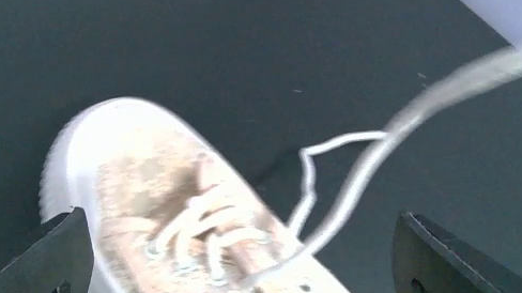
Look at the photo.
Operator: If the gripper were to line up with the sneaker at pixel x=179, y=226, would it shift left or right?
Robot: left
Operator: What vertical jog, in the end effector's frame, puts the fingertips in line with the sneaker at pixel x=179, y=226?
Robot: down 7.0 cm
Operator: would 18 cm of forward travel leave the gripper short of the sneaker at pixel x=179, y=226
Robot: no
